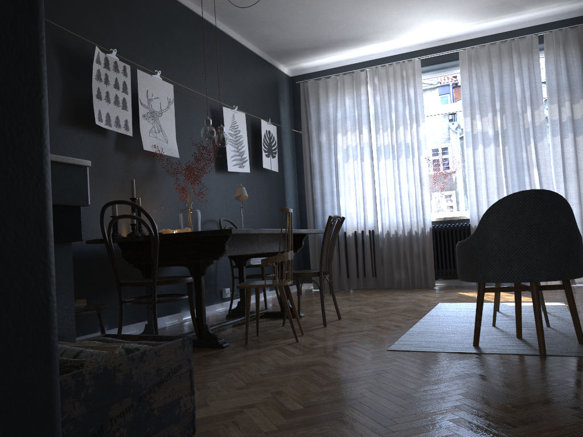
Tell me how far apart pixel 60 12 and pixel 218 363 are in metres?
2.60

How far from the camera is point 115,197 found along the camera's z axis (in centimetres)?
380

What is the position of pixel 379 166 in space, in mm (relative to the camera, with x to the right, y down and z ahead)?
(1091, -746, 6260)

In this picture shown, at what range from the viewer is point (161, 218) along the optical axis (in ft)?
14.0

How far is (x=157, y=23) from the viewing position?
14.5 feet

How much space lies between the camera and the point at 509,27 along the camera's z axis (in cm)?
586

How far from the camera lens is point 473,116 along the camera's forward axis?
5.81 metres

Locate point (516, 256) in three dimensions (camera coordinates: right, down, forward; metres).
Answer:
(1.11, 0.15, 2.51)

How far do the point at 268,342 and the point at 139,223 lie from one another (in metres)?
1.27

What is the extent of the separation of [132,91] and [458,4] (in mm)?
3454

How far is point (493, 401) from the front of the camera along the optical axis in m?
1.83

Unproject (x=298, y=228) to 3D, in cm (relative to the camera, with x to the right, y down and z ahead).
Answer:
(9, 3, 689)

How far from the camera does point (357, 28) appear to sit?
567cm

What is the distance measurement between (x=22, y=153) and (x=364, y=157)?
5606 mm

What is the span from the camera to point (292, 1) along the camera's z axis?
4.97 m

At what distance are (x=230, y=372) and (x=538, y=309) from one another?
1553 millimetres

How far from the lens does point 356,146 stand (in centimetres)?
646

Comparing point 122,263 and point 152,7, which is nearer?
point 122,263

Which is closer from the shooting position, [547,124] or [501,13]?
[501,13]

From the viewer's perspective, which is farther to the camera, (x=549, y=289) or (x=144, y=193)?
(x=144, y=193)

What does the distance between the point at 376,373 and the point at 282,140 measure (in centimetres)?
472

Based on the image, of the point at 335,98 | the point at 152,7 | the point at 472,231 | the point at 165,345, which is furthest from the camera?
the point at 335,98

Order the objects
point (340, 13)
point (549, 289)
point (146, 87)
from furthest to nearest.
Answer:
1. point (340, 13)
2. point (146, 87)
3. point (549, 289)
